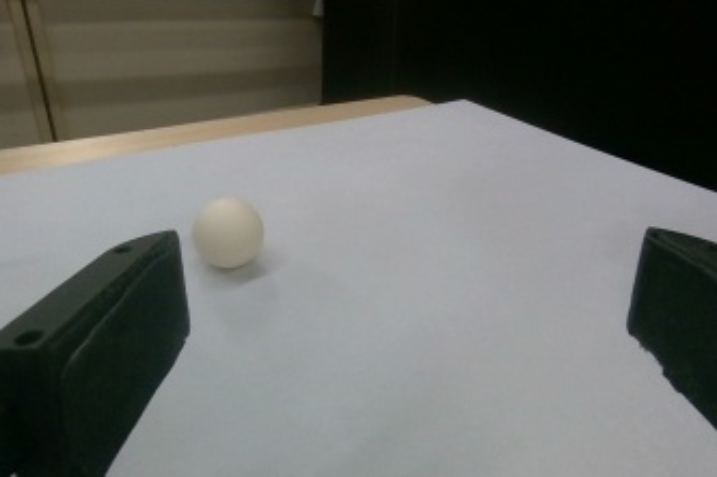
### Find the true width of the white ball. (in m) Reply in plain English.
Close to 0.037 m.

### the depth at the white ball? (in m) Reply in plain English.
Estimated at 0.254 m.

